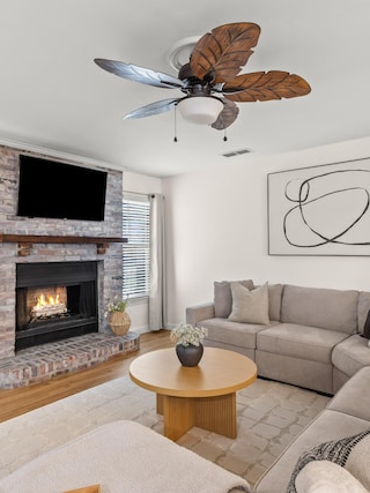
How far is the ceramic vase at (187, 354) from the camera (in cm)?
261.3
